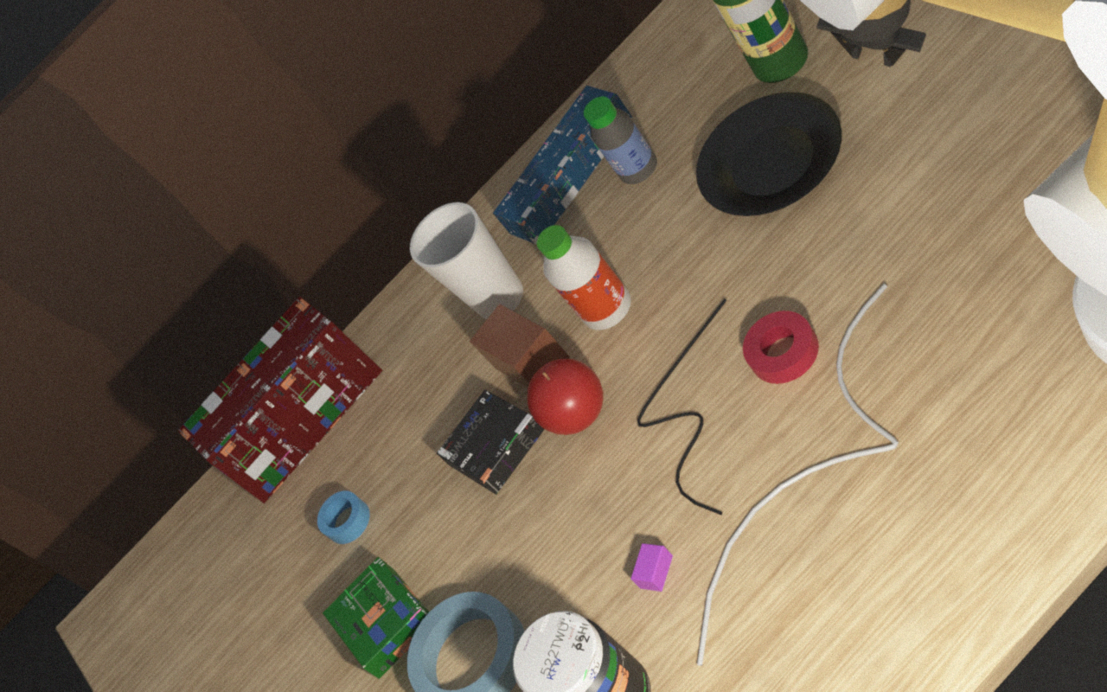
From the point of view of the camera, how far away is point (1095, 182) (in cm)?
106.7

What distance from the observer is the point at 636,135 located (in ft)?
5.112

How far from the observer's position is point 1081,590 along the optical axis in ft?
3.868

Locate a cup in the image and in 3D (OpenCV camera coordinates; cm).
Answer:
(473, 266), at (-7.8, -7.7, 151.0)

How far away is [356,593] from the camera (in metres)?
1.441

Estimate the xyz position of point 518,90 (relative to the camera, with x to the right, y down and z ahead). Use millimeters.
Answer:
(-44, -318, 1936)

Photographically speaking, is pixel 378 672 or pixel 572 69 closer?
pixel 378 672

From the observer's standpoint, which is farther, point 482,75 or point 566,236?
point 482,75

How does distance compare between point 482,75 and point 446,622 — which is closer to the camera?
point 446,622

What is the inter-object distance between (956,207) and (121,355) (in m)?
0.951

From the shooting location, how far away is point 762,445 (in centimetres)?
135.3

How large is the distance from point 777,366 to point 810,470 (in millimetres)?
104

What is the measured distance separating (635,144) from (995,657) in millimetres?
640

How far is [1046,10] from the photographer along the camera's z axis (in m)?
0.932

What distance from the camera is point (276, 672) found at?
1.473 metres

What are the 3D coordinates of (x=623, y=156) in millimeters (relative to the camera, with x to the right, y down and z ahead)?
(70, -190, 1562)

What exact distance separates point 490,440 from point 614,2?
730mm

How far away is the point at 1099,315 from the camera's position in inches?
48.31
